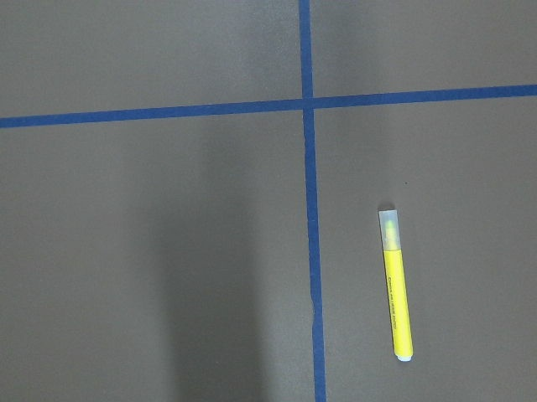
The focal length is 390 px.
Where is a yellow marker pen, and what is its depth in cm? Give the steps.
Pixel: (398, 303)
Edge pixels: (387, 210), (404, 361)
Span in pixels = sqrt((404 - 387)^2 + (361 - 210)^2) = 152 px
Physical span ≈ 13.6 cm
Distance from the camera = focal length * physical span / span in pixels = 390 * 13.6 / 152 = 34.9 cm
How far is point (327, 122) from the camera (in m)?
0.36
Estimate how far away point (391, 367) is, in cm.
35.8
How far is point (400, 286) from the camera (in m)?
0.35
